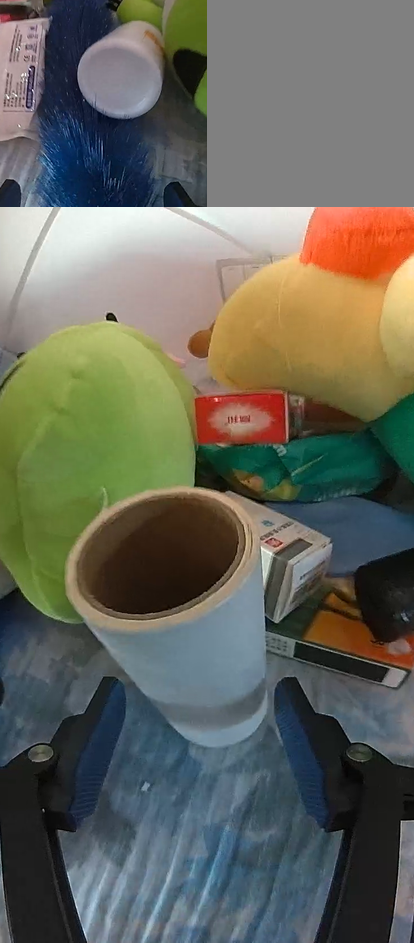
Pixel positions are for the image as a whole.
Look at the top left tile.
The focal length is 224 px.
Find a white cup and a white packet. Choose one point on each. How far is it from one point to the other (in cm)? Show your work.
White cup: pixel (120, 71), depth ≈ 10.2 cm
White packet: pixel (7, 75), depth ≈ 14.5 cm
Difference in the image plane ≈ 7.2 cm
Depth difference = 14.5 - 10.2 = 4.3 cm
Straight-line distance = sqrt(difference in the image plane^2 + depth difference^2) = sqrt(7.2^2 + 4.3^2) = 8.4 cm
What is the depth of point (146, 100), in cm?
10.5
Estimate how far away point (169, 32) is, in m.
0.109
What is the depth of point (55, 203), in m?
0.115
